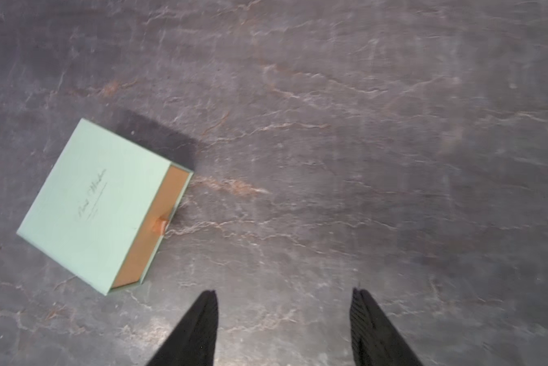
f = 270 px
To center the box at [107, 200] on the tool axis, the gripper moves 12 centimetres left and 3 centimetres down.
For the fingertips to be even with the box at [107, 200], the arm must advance 10 centimetres.
